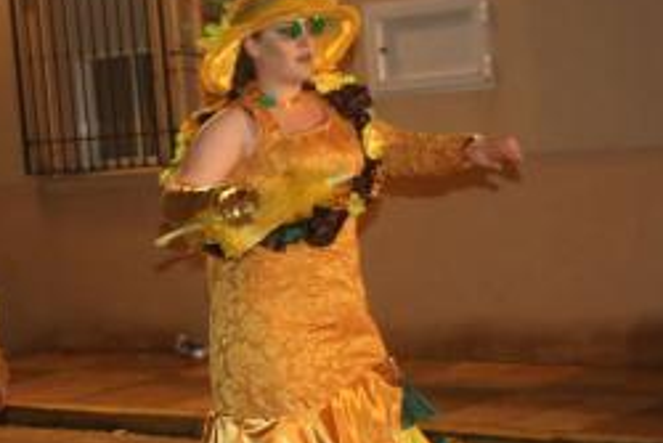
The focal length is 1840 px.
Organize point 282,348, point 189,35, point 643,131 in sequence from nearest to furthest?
point 282,348 < point 643,131 < point 189,35

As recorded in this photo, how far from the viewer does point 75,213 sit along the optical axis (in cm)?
1341

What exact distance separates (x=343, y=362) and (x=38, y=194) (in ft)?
28.6

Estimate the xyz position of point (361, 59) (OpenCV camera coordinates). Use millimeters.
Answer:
(190, -1023, 11767)

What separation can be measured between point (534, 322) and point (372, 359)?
5927 mm

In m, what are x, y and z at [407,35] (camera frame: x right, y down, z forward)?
(0.46, -1.15, 11.53)

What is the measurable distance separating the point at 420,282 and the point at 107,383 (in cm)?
209

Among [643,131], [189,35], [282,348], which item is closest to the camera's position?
[282,348]

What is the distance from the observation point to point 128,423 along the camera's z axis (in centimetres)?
1050

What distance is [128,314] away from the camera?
13.1 meters

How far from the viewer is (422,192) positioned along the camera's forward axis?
37.8 feet

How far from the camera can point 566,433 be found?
8.87 m

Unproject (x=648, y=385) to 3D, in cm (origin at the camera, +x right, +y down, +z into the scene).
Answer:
(169, 88, 1002)

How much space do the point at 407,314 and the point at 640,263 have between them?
5.55 feet

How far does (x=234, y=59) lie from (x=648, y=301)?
19.0 ft

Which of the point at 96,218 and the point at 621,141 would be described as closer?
the point at 621,141

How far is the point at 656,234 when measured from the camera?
34.7 feet

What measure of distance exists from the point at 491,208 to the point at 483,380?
3.80 ft

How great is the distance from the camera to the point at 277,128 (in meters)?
5.13

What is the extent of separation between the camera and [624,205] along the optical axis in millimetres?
10658

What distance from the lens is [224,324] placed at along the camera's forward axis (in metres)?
5.23

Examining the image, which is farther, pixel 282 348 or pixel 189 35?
pixel 189 35
